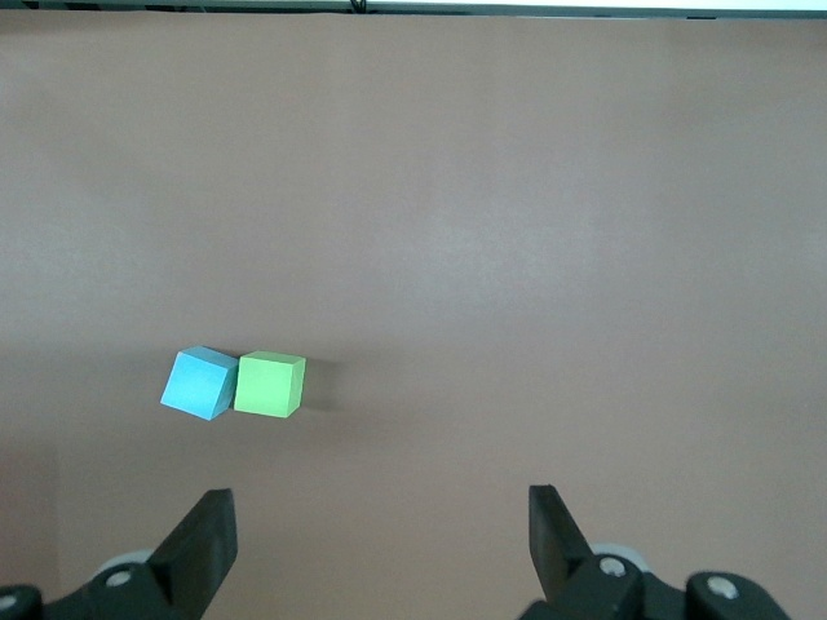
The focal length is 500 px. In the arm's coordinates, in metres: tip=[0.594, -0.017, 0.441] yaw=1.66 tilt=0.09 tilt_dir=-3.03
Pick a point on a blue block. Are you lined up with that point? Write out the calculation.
Blue block: at (202, 381)
Going straight down, the gripper lands at: (405, 352)
Offset right in the image ~ -0.221 m
Offset up in the image ~ -0.023 m
Image right, in the arm's axes = (cos(yaw), sin(yaw)) = (cos(1.66), sin(1.66)) = (-0.089, 0.996)
Image up, in the arm's axes = (-sin(yaw), cos(yaw)) = (-0.996, -0.089)
Move = offset right * image right + offset up * image up = -0.221 * (-0.089, 0.996) + (-0.023) * (-0.996, -0.089) = (0.043, -0.218) m
Goal = tip + move = (0.594, -0.017) + (0.043, -0.218) = (0.637, -0.235) m
Distance to move = sqrt(0.043**2 + (-0.218)**2) = 0.222 m
Lined up (within 0.02 m)? 0.222 >= 0.02, so no
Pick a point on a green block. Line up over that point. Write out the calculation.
Green block: at (272, 377)
Going straight down, the gripper lands at: (405, 352)
Offset right in the image ~ -0.144 m
Offset up in the image ~ -0.019 m
Image right, in the arm's axes = (cos(yaw), sin(yaw)) = (cos(1.66), sin(1.66)) = (-0.089, 0.996)
Image up, in the arm's axes = (-sin(yaw), cos(yaw)) = (-0.996, -0.089)
Move = offset right * image right + offset up * image up = -0.144 * (-0.089, 0.996) + (-0.019) * (-0.996, -0.089) = (0.032, -0.142) m
Goal = tip + move = (0.594, -0.017) + (0.032, -0.142) = (0.626, -0.159) m
Distance to move = sqrt(0.032**2 + (-0.142)**2) = 0.146 m
Lined up before the move (within 0.02 m)? 0.146 >= 0.02, so no
